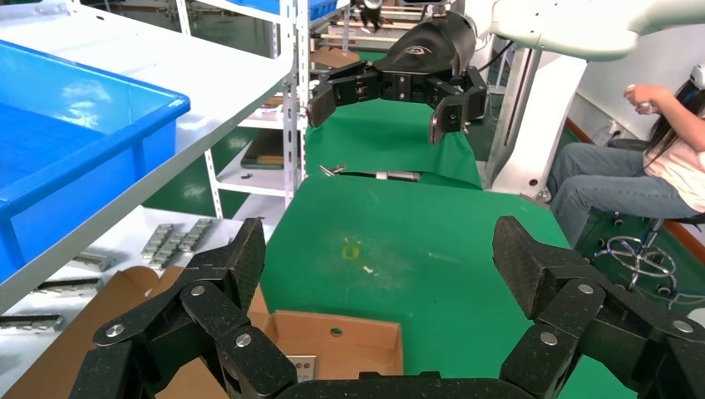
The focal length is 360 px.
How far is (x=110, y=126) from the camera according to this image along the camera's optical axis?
400 mm

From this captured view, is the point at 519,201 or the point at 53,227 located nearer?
the point at 53,227

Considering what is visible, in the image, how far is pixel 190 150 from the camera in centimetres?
40.7

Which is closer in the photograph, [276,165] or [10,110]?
[10,110]

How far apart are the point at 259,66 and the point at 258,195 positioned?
1.440m

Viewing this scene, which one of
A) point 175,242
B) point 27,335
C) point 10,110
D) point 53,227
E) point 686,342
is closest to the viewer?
point 686,342

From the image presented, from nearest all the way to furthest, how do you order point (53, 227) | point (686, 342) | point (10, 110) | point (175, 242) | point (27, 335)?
1. point (686, 342)
2. point (53, 227)
3. point (10, 110)
4. point (27, 335)
5. point (175, 242)

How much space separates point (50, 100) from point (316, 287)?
0.429 metres

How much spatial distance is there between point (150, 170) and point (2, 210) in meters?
0.152

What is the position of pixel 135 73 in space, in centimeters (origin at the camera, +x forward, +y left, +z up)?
(53.2, 32.3, 19.4)

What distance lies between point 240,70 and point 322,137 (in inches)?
30.39

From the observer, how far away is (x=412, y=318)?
567mm

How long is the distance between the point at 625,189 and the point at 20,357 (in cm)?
191.2

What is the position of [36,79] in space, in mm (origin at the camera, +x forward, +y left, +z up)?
(388, 344, 135)

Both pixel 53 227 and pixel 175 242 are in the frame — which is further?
pixel 175 242

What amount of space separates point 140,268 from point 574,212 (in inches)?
61.69

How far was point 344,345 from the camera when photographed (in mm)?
516

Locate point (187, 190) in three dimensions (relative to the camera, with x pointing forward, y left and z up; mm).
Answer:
(2199, 1012, 81)

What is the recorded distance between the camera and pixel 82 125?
0.409 meters

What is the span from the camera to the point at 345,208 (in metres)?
0.788

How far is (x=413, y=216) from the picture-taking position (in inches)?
30.84

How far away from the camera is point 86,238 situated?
0.277m

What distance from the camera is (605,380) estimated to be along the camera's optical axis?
0.492 meters
